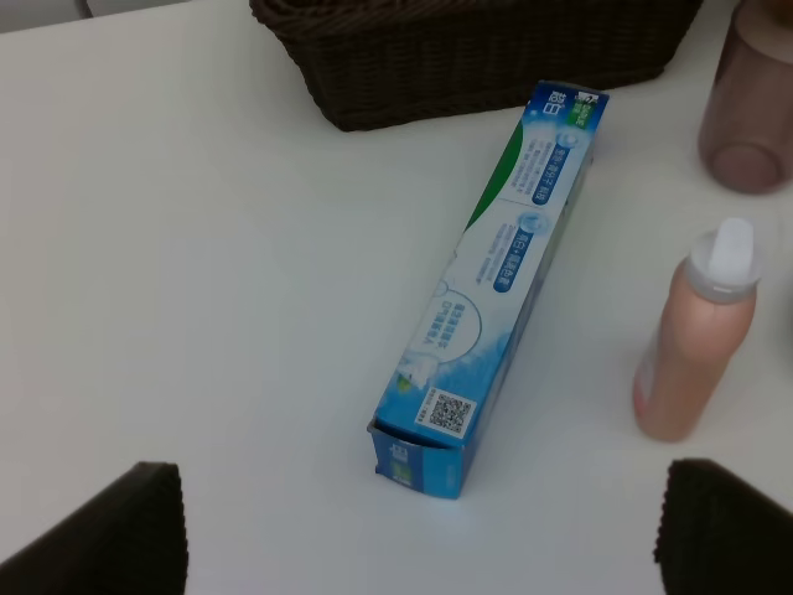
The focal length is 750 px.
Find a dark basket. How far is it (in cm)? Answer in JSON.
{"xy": [384, 62], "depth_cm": 44.8}
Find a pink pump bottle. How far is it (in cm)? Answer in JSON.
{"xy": [709, 310], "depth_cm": 29.2}
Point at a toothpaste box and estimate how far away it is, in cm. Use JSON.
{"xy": [428, 424], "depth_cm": 31.1}
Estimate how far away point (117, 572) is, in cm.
9.8
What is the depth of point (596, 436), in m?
0.37
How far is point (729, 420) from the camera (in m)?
0.37
